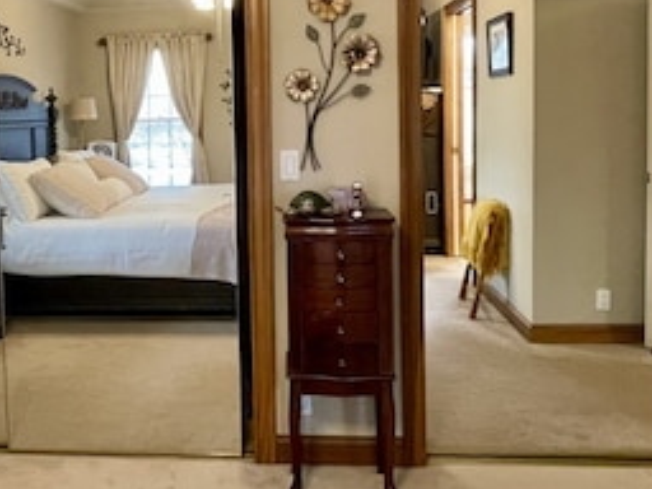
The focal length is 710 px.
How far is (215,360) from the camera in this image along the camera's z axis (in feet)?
10.4

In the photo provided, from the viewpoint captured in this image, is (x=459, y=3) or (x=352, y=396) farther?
(x=459, y=3)

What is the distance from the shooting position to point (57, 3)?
9.48 ft

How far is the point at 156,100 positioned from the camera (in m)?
2.95

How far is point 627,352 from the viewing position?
396cm

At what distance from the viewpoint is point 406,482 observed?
9.47 feet

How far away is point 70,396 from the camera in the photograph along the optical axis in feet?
10.7

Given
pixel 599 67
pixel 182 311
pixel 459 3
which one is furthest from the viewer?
pixel 459 3

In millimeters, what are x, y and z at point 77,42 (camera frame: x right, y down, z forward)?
(-1104, -895, 2941)

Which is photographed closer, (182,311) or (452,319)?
(182,311)

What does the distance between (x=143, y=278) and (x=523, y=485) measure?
173cm

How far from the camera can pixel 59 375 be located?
332 cm

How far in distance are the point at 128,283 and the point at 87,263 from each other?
210mm

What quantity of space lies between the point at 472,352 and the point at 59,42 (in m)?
2.60

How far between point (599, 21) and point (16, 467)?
3.42 m

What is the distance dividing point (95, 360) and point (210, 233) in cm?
91

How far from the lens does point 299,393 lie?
2.66 meters

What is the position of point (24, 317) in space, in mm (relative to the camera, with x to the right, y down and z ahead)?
(-1418, 330, 3232)

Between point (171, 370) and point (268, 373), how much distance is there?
2.05 feet

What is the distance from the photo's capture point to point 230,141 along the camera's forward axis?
288cm

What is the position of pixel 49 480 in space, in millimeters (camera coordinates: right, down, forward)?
(-1081, 892, 2771)

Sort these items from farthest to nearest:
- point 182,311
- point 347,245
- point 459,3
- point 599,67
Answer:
1. point 459,3
2. point 599,67
3. point 182,311
4. point 347,245

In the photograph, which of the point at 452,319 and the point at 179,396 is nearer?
the point at 179,396
